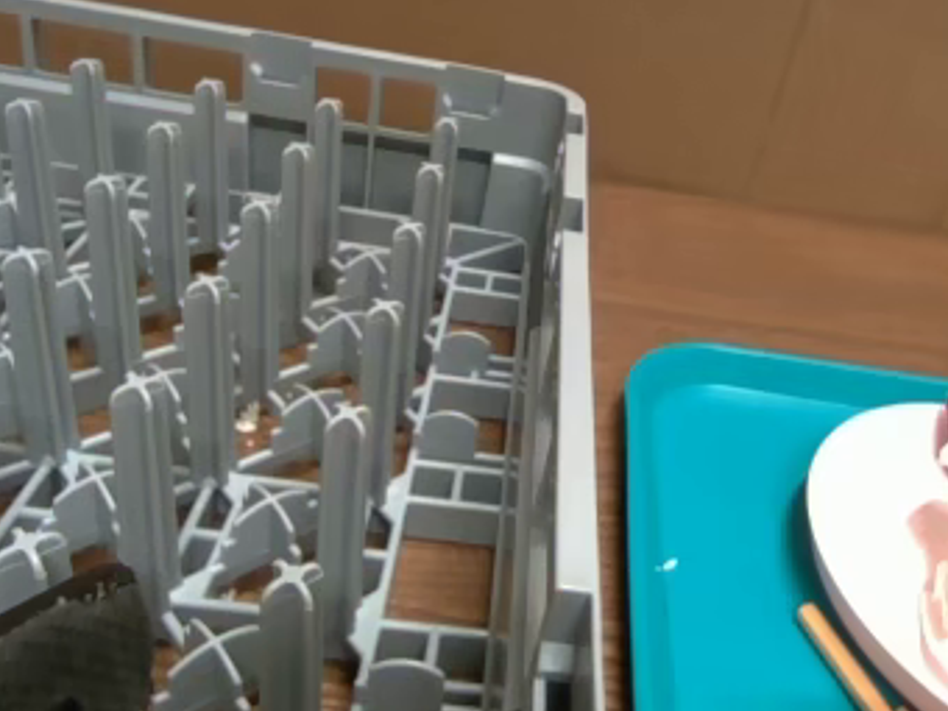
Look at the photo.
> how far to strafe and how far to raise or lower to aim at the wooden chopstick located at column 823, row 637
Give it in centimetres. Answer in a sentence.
Along its own axes, the gripper should go toward the wooden chopstick located at column 823, row 637 by 8 centimetres to the right and 16 centimetres down.
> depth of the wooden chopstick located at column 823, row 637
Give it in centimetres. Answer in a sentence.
The wooden chopstick located at column 823, row 637 lies at roughly 30 centimetres from the camera.
